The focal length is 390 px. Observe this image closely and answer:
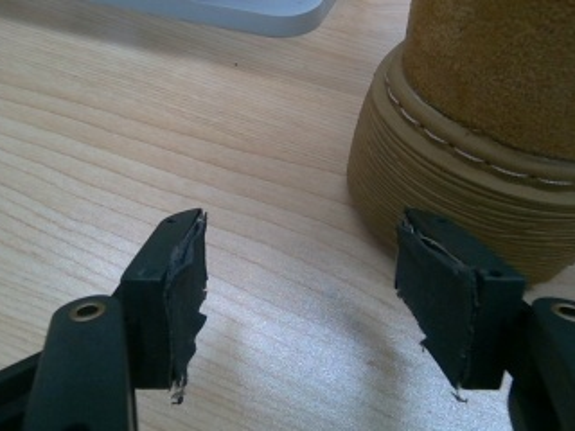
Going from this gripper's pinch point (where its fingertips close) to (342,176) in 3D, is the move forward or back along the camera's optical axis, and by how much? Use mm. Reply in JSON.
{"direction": "forward", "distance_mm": 46}

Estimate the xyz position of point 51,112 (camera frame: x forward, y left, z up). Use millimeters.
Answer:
(184, 116, 51)

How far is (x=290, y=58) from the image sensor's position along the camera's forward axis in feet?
0.669

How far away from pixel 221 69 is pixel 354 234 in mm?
116

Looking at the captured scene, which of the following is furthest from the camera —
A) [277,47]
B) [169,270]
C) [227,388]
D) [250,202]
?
[277,47]

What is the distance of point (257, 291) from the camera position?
13.1cm

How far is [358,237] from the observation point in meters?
0.142

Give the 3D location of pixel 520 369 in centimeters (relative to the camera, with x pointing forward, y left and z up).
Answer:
(6.8, -3.9, -2.6)

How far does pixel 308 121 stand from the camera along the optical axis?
17.7cm

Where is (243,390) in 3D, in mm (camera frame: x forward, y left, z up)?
(114, 13, -51)

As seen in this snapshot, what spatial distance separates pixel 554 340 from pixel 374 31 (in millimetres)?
198

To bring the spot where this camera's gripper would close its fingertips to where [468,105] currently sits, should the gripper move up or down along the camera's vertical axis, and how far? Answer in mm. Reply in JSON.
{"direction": "up", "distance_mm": 34}

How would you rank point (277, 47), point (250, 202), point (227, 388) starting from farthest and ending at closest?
1. point (277, 47)
2. point (250, 202)
3. point (227, 388)

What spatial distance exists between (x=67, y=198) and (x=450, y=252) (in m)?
0.144

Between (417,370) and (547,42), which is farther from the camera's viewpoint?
(417,370)

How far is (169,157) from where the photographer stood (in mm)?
166

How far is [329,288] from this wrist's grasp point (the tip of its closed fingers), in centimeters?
2.8

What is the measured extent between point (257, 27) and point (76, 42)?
0.106m

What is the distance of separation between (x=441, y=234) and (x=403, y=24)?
7.06 inches

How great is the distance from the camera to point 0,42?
221mm

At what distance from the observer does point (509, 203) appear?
0.099m

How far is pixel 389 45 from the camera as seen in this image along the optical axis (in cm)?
20.9

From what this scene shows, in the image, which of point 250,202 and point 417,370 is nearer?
point 417,370

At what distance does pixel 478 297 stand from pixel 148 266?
5.8cm

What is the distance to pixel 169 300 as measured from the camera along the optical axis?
6.7 centimetres

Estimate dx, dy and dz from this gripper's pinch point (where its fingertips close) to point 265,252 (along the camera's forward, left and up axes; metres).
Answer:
(0.027, 0.011, -0.007)

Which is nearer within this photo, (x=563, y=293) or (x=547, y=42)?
(x=547, y=42)
